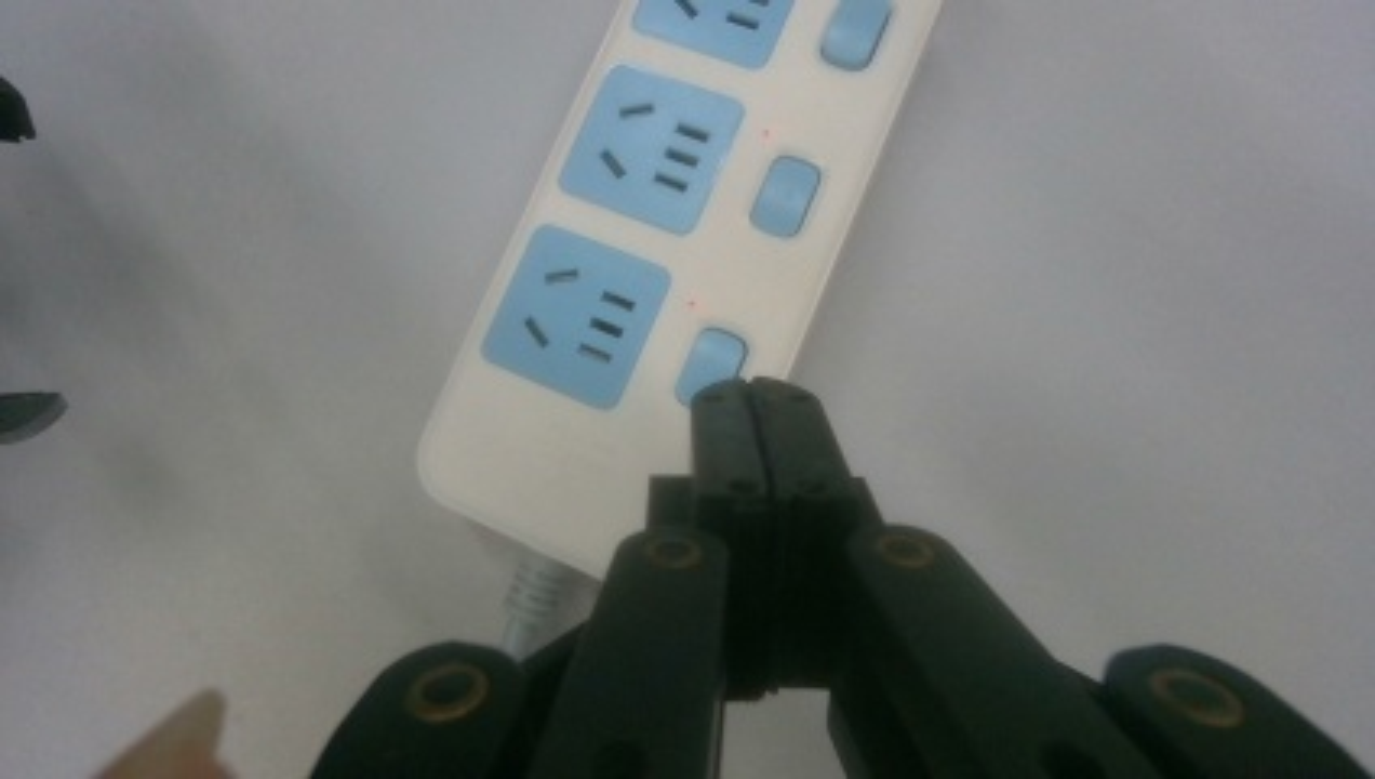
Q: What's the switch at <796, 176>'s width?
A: 11 millimetres
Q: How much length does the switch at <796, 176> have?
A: 18 millimetres
